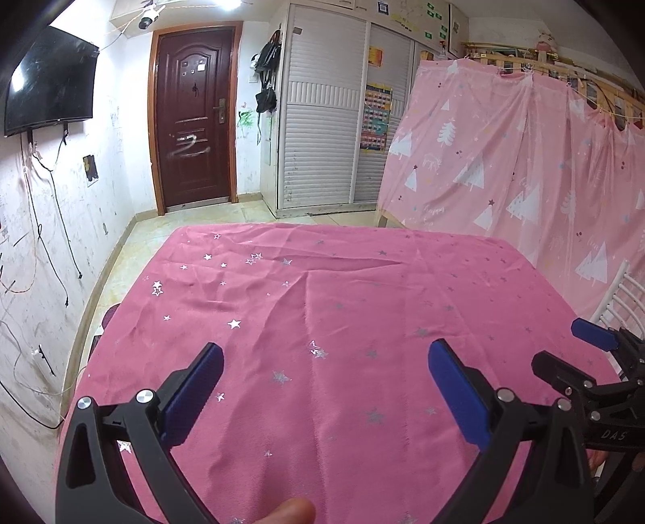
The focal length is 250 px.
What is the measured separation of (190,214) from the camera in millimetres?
2202

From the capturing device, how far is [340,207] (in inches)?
94.38

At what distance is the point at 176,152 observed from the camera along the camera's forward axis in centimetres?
196.8

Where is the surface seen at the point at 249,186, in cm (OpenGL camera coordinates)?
(-82.2, 97.1, -251.2)

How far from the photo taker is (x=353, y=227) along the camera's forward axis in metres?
0.353

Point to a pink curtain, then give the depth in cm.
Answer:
(524,169), 89.1 cm

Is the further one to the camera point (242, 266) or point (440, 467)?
point (242, 266)

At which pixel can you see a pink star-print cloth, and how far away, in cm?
(343, 302), 22.0 cm

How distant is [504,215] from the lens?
104.5cm

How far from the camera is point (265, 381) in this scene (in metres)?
0.149

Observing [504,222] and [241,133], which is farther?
[241,133]

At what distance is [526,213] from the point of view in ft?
3.044

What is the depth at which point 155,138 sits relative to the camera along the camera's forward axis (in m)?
1.757

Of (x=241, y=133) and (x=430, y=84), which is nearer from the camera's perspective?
(x=430, y=84)

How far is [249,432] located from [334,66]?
2.336m

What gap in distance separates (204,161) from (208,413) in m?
2.668

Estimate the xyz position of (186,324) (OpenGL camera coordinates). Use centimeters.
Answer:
(-11.3, -4.1, -17.9)

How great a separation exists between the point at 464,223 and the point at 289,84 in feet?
5.418

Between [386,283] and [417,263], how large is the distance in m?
0.069
